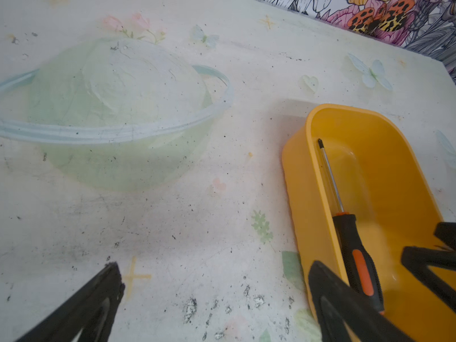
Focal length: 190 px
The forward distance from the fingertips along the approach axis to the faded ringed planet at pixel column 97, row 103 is 165 mm.
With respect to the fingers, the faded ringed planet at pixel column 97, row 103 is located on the left.
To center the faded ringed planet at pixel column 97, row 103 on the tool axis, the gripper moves 134 mm left and 49 mm up.
